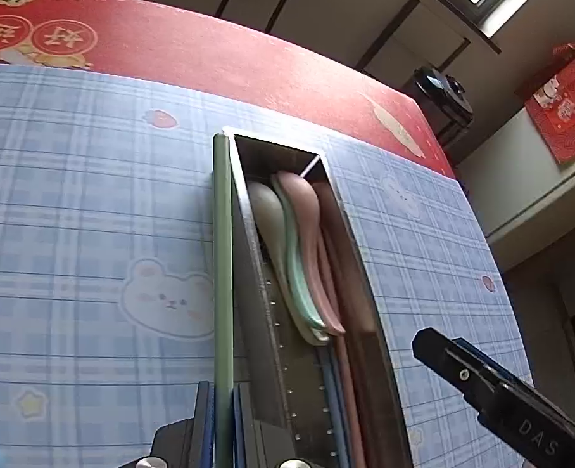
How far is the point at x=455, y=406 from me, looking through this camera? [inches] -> 12.8 inches.
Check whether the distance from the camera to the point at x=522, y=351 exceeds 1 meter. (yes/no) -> No.
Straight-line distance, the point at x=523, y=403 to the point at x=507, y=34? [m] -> 1.805 meters.
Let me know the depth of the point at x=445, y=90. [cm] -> 119.6 centimeters.
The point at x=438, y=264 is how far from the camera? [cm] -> 43.0 centimeters.
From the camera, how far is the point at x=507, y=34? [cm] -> 136.1 centimeters.
